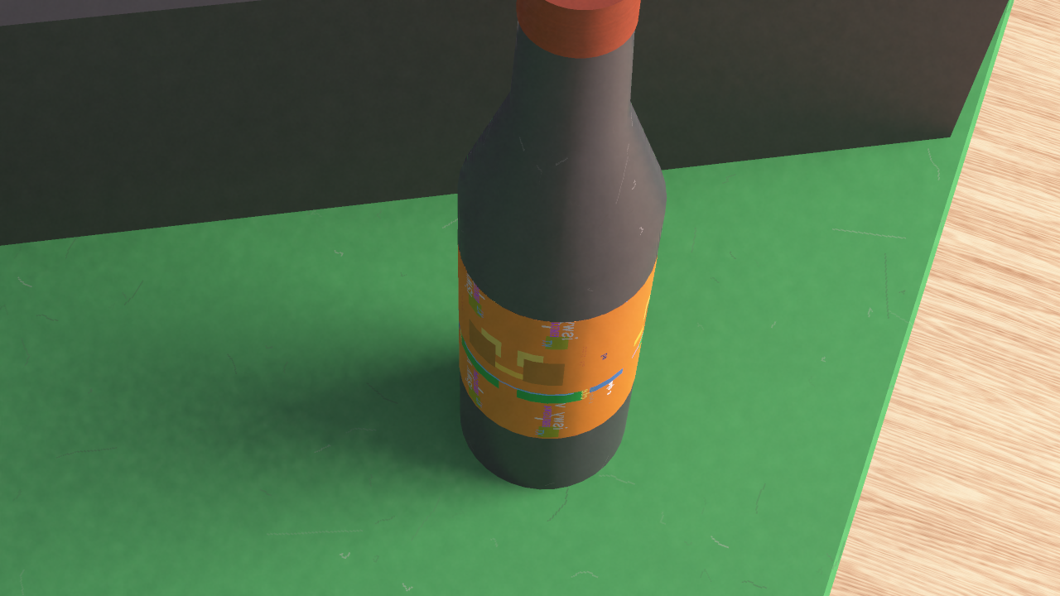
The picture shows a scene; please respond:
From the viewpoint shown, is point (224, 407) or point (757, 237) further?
point (757, 237)

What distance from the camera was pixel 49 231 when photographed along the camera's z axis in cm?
59.4

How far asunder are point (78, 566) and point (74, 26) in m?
0.180

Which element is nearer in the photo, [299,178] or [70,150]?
[70,150]

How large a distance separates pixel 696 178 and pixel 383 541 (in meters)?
0.195

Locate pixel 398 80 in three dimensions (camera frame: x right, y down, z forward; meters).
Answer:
(-0.046, -0.076, 0.552)

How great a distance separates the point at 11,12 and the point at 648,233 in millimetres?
221

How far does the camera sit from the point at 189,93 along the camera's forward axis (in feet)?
1.772

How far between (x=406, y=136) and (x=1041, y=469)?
895 millimetres

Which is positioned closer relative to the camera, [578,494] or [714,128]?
[578,494]

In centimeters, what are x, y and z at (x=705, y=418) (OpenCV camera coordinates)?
(6.4, 4.4, 56.8)

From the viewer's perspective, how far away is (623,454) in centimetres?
55.9

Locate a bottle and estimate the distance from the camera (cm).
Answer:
[557,249], 42.7 cm

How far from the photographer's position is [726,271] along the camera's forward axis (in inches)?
23.66

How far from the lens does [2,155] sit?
1.810 ft

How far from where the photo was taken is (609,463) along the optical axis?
0.557 meters

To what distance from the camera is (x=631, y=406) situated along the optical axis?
0.569 m

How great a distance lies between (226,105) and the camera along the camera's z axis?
1.799 feet
